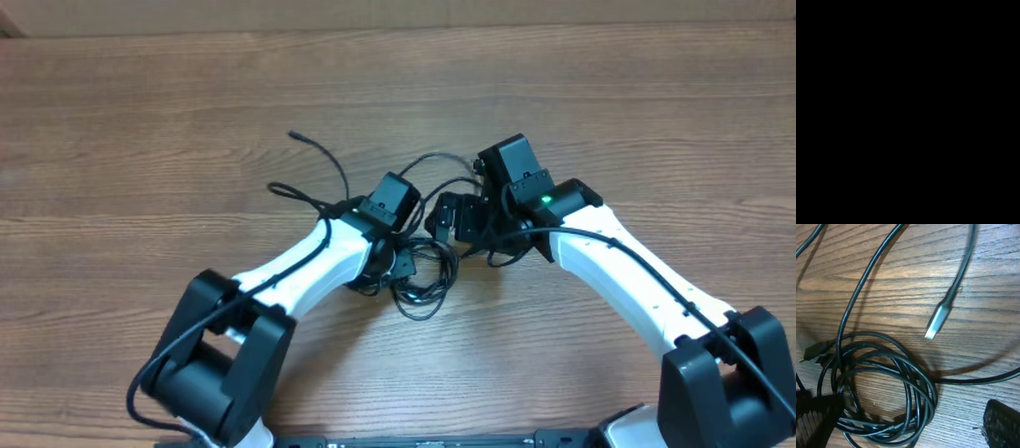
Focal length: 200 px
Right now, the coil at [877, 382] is 11cm from the gripper tips.
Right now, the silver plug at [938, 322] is 9cm from the gripper tips.
